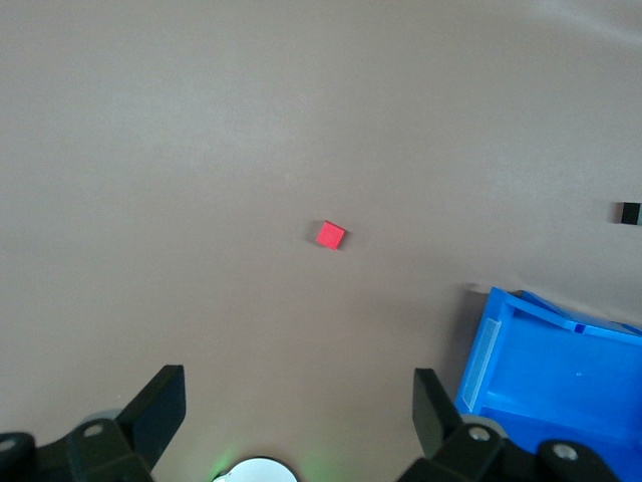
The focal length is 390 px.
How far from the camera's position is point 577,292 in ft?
2.16

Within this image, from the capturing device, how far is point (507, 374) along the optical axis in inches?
26.92

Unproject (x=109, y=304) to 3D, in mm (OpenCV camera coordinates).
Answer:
(-386, 107, 695)

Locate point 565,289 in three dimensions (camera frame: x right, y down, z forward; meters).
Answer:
(0.412, 0.076, 0.659)

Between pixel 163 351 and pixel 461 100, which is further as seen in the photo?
pixel 163 351

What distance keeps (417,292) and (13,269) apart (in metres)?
0.72

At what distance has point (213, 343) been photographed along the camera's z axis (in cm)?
69.8

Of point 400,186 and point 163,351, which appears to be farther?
point 163,351

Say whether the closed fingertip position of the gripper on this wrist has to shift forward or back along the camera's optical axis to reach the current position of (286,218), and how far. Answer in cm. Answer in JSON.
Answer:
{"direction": "forward", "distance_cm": 49.7}

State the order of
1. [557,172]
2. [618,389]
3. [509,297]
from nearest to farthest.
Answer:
[509,297] < [557,172] < [618,389]

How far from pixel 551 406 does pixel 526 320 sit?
16.9 cm

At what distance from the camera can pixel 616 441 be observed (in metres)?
0.69

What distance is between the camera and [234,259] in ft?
2.21

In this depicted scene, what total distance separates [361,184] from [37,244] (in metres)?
0.58

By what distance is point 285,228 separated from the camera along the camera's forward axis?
664mm

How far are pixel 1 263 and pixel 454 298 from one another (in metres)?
0.81

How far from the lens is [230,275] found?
67.8cm

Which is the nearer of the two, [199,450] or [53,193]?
[53,193]

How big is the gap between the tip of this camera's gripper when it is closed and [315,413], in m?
0.60

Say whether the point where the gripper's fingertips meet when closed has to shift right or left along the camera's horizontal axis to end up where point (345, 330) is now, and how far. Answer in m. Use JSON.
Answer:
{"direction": "right", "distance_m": 0.048}

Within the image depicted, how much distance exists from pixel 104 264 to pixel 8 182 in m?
0.22

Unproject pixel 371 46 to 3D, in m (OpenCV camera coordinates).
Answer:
(0.076, -0.316, 0.615)

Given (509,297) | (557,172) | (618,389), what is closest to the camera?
(509,297)

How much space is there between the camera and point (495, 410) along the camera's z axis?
27.23 inches

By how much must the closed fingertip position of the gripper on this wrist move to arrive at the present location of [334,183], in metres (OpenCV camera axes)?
(0.028, -0.166, 0.486)

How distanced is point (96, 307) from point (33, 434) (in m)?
0.29

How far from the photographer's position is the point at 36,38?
24.93 inches
